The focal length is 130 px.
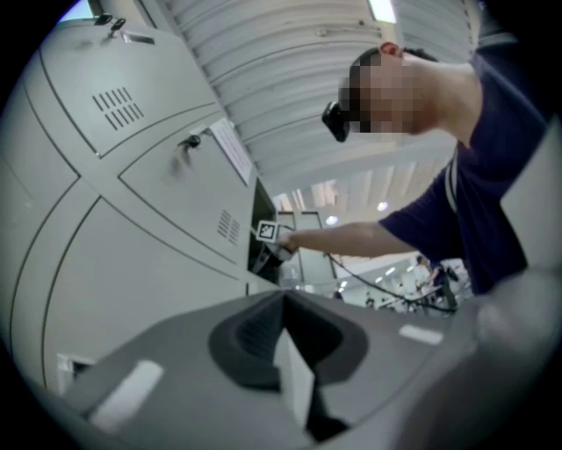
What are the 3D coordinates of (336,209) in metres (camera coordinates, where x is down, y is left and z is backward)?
(-0.615, -2.240, -5.207)

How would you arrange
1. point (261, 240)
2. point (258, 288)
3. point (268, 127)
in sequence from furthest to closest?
point (268, 127) → point (261, 240) → point (258, 288)

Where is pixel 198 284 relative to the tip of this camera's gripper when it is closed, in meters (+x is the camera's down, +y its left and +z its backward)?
(0.036, 0.133, -0.058)

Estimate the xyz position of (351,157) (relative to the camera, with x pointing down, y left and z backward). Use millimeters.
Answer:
(-808, -837, -1395)

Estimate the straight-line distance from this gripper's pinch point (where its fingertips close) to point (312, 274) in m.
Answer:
0.485

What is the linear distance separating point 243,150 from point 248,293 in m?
0.501

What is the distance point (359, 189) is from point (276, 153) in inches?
158.06

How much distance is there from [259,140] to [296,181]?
0.682 m

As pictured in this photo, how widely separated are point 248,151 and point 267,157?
0.852ft

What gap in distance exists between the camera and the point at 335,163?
143.0 centimetres

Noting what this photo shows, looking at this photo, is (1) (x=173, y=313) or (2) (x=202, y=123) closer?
(1) (x=173, y=313)

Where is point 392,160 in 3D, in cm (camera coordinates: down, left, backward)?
(-82.9, -141.5, -132.0)

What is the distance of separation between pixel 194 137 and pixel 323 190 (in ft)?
15.344

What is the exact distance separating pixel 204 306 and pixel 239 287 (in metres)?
0.099

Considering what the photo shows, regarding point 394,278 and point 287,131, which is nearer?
point 287,131

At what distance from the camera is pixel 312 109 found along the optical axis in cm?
115.0

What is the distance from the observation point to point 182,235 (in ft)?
0.545

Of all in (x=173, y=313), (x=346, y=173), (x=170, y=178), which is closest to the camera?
(x=173, y=313)

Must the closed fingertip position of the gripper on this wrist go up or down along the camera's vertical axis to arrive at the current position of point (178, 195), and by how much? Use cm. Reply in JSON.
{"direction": "up", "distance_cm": 9.9}

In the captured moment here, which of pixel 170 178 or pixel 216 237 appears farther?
pixel 216 237

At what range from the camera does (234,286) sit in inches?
9.65

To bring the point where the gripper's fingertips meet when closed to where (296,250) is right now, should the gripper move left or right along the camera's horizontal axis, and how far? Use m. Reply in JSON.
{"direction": "right", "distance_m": 0.043}

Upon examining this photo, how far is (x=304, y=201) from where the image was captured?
485.7cm

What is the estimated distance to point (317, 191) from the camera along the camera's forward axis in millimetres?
4484

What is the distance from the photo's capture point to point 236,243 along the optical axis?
0.298 meters

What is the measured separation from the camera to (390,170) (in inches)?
142.83

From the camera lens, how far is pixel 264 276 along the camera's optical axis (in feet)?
1.543
